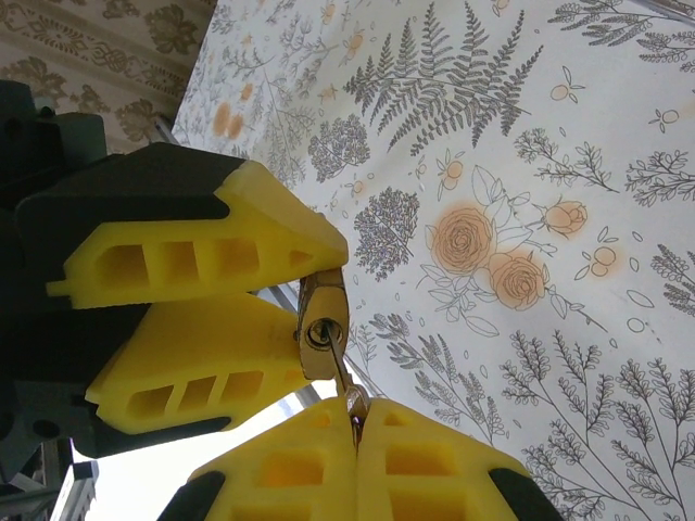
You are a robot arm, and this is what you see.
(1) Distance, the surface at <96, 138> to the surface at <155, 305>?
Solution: Roughly 5.4 cm
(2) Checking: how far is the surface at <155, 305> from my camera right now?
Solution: Roughly 13.0 cm
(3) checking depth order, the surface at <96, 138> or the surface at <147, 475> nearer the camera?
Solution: The surface at <96, 138>
